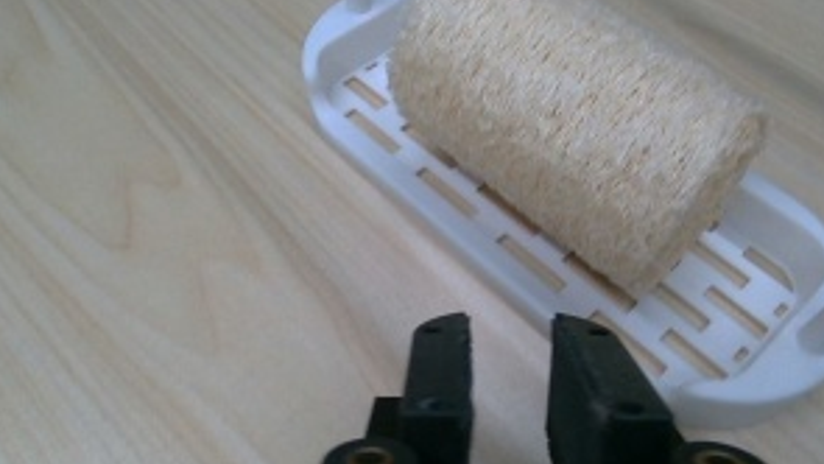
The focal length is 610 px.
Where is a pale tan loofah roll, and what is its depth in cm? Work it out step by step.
Position in the image: (599, 127)
Edge pixels: (506, 194), (627, 23)
Span in pixels = sqrt((627 - 506)**2 + (194 - 23)**2) = 209 px
Real span ~ 4.5 cm
Distance = focal length * real span / span in pixels = 610 * 4.5 / 209 = 13.1 cm
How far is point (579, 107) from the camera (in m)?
0.129
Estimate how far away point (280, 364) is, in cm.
14.7
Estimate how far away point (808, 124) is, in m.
0.185
